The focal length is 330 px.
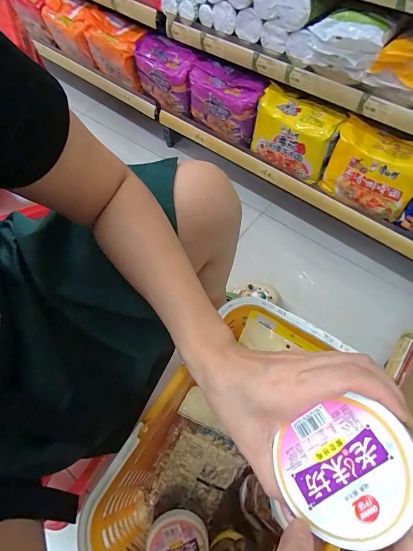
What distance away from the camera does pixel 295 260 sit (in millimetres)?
958

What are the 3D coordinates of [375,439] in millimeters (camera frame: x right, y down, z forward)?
(104, 101, 203)

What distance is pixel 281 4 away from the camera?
2.057 feet

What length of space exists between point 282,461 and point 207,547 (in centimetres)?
37.0

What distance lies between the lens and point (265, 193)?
3.296ft

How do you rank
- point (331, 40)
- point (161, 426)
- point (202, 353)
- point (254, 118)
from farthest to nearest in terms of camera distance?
point (254, 118) → point (331, 40) → point (161, 426) → point (202, 353)

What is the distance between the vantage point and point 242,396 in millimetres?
241

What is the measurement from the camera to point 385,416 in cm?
20.4

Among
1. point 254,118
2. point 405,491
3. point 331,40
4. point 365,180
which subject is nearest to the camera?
point 405,491

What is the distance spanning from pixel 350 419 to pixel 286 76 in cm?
73.3

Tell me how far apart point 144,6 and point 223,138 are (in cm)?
35.6

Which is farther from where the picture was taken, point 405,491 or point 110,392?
point 110,392

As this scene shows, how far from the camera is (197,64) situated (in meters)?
0.824

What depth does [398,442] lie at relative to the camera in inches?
7.72

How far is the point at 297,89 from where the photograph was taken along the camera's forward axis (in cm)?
73.3

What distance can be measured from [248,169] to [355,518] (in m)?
0.846

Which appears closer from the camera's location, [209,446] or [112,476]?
[112,476]

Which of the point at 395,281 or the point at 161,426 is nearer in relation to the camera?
the point at 161,426

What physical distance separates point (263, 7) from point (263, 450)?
0.787 metres

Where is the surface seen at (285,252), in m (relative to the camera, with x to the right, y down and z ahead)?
(0.231, -0.067, 0.965)

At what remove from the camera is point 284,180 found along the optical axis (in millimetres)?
855

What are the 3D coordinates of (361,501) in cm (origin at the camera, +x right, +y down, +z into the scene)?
(9.1, 13.3, 19.4)

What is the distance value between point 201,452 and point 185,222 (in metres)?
0.417
